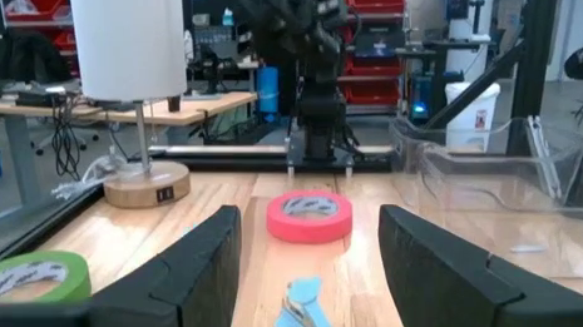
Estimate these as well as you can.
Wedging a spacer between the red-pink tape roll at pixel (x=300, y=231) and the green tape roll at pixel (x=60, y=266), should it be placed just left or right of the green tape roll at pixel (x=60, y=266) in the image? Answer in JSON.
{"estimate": "right"}
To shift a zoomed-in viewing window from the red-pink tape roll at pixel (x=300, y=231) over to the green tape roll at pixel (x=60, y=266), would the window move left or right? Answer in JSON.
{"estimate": "left"}
